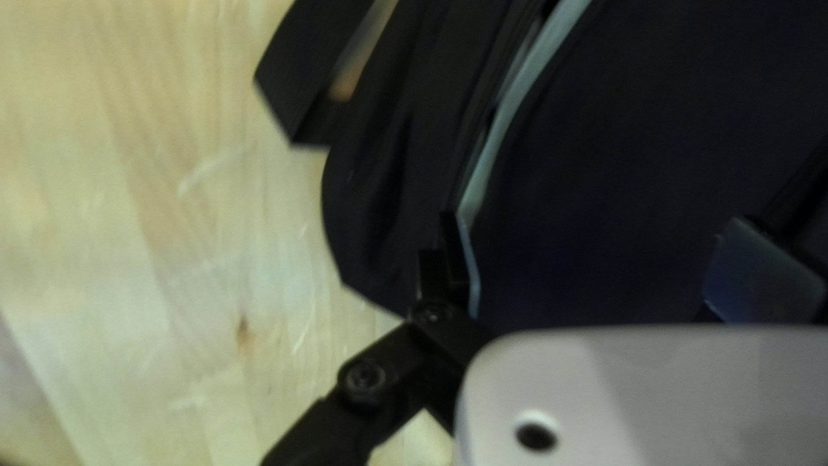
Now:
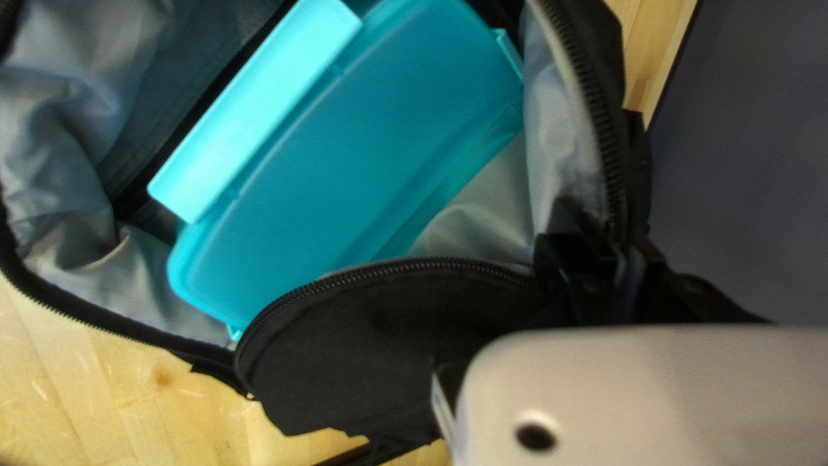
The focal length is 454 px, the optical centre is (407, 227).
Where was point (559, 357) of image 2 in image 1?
on the gripper
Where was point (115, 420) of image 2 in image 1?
hidden
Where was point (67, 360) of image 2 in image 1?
hidden
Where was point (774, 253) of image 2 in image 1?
out of view
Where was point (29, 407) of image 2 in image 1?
hidden
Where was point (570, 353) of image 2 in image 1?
on the gripper
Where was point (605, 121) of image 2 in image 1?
moved
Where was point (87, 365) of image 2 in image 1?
hidden
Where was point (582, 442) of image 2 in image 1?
on the gripper
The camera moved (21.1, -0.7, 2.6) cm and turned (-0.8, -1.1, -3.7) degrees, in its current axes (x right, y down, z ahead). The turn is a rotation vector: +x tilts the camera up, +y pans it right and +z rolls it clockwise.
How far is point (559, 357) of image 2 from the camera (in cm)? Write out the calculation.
Match in image 1: it moves with the camera, so can't triangulate
Depth by eye ≈ 7.5 cm
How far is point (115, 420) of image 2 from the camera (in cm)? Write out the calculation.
Match in image 1: hidden, so can't triangulate
Depth by eye ≈ 34.0 cm
